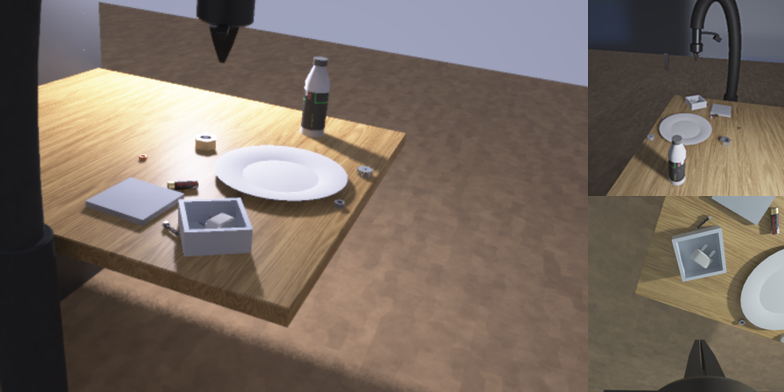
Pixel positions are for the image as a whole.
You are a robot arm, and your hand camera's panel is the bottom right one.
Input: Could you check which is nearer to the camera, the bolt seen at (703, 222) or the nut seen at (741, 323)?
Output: bolt
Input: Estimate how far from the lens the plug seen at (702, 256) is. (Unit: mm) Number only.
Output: 340
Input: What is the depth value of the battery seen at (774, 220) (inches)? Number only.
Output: 12.6
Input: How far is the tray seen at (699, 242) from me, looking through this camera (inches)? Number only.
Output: 13.8
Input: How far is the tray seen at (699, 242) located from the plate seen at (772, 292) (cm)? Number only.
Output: 22.9
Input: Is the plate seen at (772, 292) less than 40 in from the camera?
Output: yep
